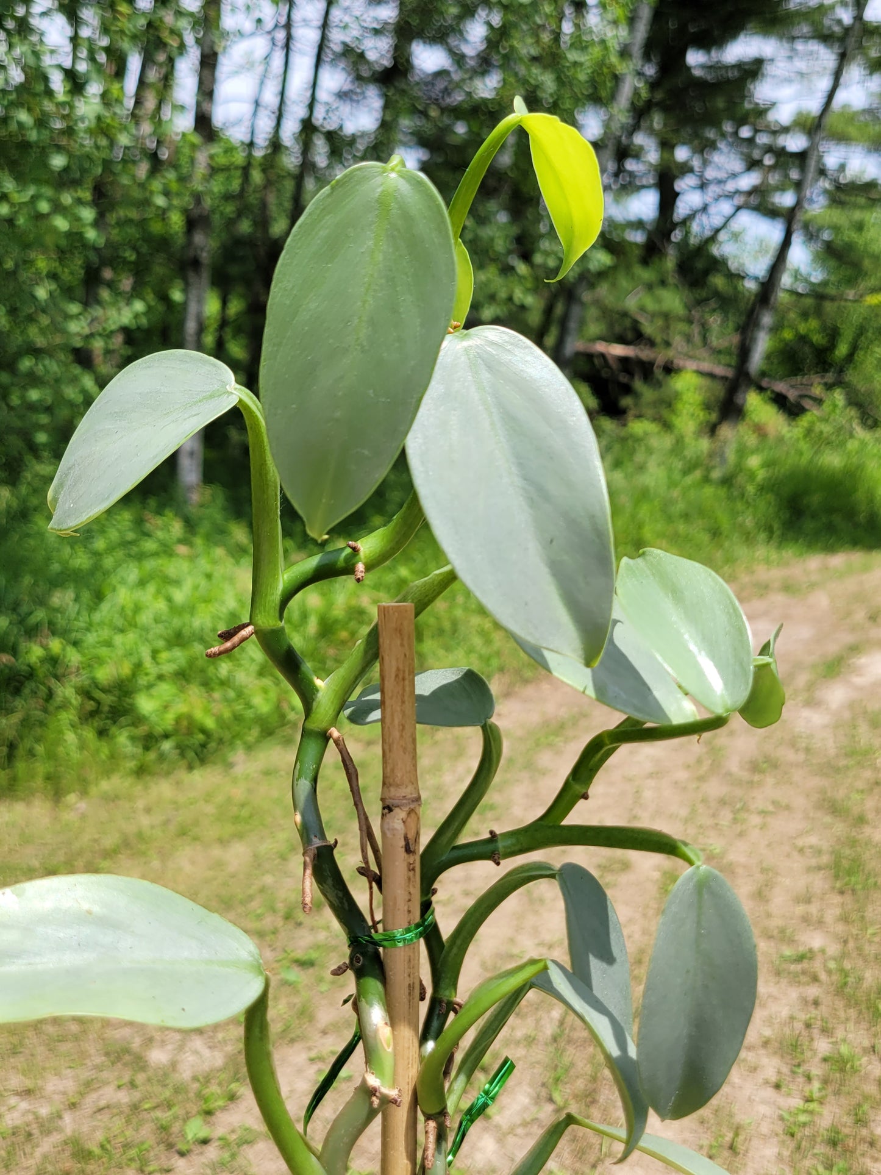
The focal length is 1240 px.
1. Looking at the picture, what's the actual width of the thick plant stem @ 342,911, in centimetres?
1.0 centimetres
2. Compute the depth of the brown aerial root @ 363,822 in camera coordinates.
[A] 373.2 centimetres
[B] 187.6 centimetres
[C] 94.3 centimetres
[D] 47.4 centimetres
D
3. What's the range from the camera to the thick plant stem @ 342,911?
[A] 171.0 centimetres
[B] 24.5 centimetres
[C] 46.9 centimetres
[D] 89.5 centimetres
C
4. Give an estimate of the overall length of the brown aerial root @ 363,822.
[A] 5.0 centimetres
[B] 3.2 centimetres
[C] 2.1 centimetres
[D] 7.9 centimetres
D
5. How far are the brown aerial root @ 363,822 and the thick plant stem @ 342,911 from each other?
[A] 3.4 centimetres
[B] 6.8 centimetres
A
